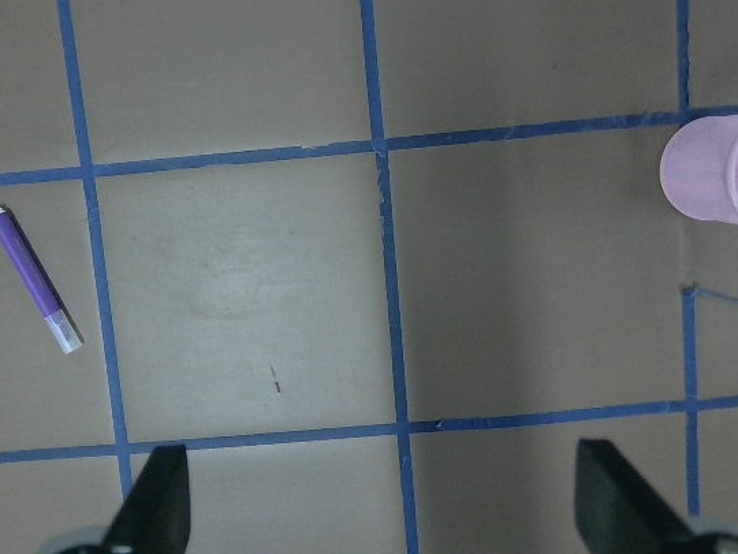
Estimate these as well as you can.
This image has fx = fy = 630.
[request] Is the strip of image to the left of the cup narrower than the strip to its right?
[reply] No.
[request] Of left or right, which half of the picture contains the cup?
[reply] Right.
